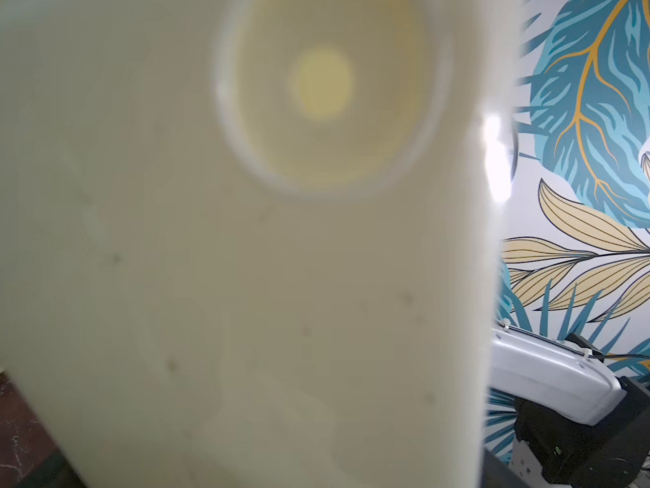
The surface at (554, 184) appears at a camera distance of 27.3 inches.
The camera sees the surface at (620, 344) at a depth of 32.0 inches.
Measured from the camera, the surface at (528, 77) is 25.0 inches away.
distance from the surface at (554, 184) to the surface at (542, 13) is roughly 10.8 inches
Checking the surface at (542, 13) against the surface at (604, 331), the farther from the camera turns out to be the surface at (604, 331).
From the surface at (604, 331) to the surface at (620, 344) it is 1.9 inches.
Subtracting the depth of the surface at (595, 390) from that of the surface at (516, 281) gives 15.2 inches.
